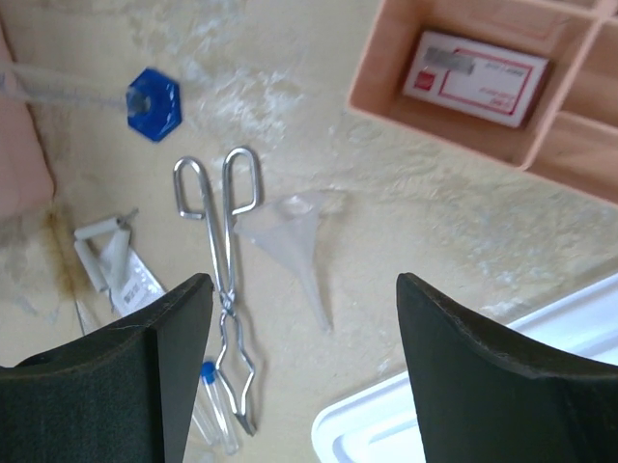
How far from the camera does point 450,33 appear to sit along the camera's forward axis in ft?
0.789

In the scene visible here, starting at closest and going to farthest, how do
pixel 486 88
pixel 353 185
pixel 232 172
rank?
pixel 486 88 < pixel 353 185 < pixel 232 172

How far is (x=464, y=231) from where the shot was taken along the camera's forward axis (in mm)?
268

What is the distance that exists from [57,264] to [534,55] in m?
0.412

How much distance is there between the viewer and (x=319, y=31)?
0.925 feet

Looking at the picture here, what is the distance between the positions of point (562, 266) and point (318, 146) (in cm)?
17.3

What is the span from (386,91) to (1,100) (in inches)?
13.24

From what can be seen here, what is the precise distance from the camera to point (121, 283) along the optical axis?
382 millimetres

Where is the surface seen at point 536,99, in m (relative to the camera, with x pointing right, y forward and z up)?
(0.124, 0.229, 0.072)

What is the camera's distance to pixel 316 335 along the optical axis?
0.318 metres

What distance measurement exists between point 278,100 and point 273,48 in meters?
0.036

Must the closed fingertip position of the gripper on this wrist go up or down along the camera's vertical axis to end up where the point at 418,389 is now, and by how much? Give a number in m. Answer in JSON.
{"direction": "down", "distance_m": 0.028}

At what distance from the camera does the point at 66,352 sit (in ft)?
0.263

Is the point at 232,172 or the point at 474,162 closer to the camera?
the point at 474,162

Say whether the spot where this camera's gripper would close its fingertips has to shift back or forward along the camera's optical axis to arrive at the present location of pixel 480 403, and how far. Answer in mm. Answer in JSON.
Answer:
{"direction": "back", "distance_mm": 72}

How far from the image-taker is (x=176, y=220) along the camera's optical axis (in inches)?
13.78

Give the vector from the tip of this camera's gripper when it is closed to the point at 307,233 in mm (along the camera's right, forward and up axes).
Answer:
(1, 158, 16)

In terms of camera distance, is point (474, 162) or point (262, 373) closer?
point (474, 162)

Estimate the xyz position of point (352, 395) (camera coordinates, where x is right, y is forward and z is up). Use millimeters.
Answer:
(33, 314, -124)

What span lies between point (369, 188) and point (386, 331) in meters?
0.102

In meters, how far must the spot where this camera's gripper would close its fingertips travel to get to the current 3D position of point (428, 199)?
0.152

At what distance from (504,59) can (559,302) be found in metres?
0.143

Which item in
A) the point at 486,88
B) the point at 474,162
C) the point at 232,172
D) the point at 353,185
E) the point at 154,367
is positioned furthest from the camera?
the point at 232,172

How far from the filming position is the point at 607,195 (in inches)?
8.79

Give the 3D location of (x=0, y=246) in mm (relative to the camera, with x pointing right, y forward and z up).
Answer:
(-328, 440, -16)

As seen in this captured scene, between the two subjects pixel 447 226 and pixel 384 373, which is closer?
pixel 447 226

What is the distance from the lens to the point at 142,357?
8.7cm
